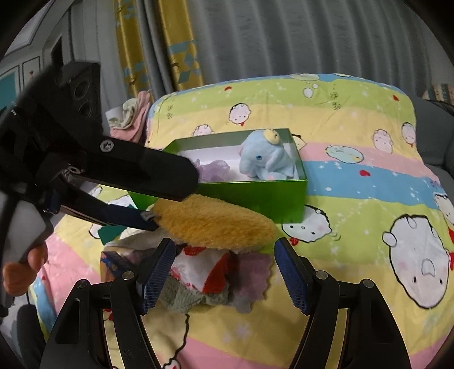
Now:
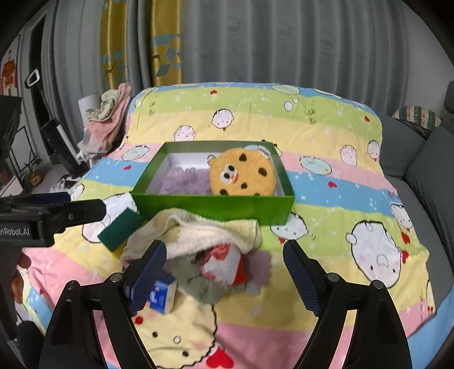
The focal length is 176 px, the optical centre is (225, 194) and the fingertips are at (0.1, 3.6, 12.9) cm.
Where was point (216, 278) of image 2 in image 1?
[182, 278]
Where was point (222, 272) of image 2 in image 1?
[190, 271]
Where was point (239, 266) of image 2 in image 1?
[216, 267]
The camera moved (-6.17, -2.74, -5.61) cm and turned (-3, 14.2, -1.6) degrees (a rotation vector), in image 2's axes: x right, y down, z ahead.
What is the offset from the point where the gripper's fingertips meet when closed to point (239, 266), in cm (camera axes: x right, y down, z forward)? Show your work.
Same point in image 1: (216, 267)
Lens distortion: small
Without the rotation = (216, 267) rotated by (3, -14.2, 1.6) degrees = (169, 259)
Parallax in x = 169 − 239 = -70 px
Pixels from centre = 169 − 225 = -56 px
Depth = (focal length × move right − pixels from centre × move ahead) / parallax = (176 × (-6.17) − (-56) × (-5.61)) / (-70) = (-1085.92 − 314.16) / (-70) = -1400.08 / (-70) = 20.0 cm
Right of the camera ≈ 1.7 cm
Down from the camera ≈ 8.7 cm
Offset = (right, down, depth) − fingertips = (1.7, 8.7, 20.0) − (0.1, 3.6, 12.9) = (1.6, 5.1, 7.1) cm
Is that point where the fingertips would close? no
